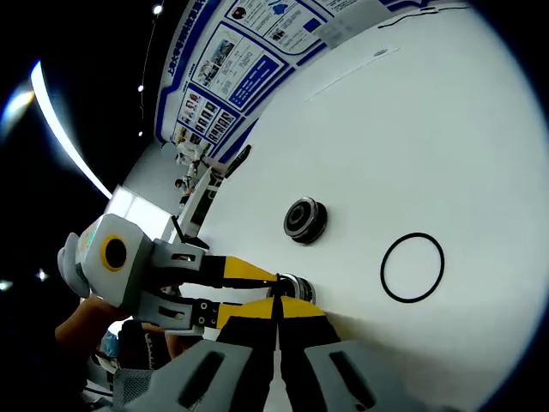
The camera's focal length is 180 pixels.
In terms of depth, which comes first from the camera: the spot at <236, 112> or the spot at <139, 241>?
spot at <139, 241>
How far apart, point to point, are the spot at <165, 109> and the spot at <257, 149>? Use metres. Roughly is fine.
3.5
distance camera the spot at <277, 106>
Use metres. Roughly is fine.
0.7
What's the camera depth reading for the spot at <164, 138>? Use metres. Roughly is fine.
3.5
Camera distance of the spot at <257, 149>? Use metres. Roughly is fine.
0.5
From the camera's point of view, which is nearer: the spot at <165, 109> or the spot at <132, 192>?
spot at <165, 109>
